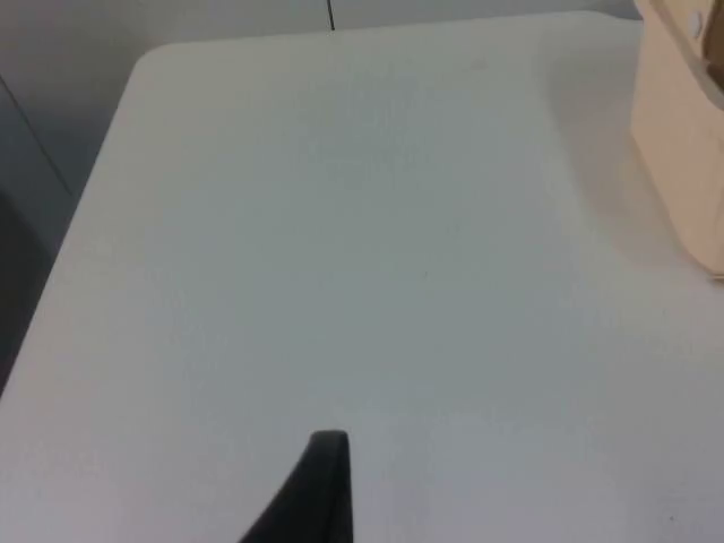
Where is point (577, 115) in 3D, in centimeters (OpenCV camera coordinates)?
(18.6, -14.8, 61.4)

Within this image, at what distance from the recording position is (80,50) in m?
0.79

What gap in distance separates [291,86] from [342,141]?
0.11 m

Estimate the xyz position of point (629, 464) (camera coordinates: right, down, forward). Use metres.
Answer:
(0.150, 0.103, 0.400)

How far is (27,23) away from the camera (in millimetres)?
763

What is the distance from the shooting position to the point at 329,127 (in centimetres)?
64.1

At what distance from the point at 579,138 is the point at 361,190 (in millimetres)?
192

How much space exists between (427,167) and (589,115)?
15.4 cm

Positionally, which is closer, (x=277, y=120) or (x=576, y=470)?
(x=576, y=470)

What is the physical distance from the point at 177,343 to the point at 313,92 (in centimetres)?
30.9

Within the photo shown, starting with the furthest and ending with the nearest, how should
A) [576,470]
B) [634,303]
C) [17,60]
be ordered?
[17,60], [634,303], [576,470]

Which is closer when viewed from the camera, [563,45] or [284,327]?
[284,327]

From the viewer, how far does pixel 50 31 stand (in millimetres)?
770

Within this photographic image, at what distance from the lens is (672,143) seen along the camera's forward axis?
1.620 feet

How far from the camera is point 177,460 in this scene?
429mm

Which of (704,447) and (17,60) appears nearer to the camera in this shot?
(704,447)

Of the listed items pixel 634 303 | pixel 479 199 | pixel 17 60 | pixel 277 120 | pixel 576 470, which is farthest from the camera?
pixel 17 60

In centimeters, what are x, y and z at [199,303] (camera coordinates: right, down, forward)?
(-12.3, 1.5, 51.3)

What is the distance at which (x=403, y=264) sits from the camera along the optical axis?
0.52 m

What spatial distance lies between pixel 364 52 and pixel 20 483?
20.01 inches

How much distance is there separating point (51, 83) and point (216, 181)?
353 millimetres

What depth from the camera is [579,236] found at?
20.46 inches

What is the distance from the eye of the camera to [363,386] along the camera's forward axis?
0.45 metres
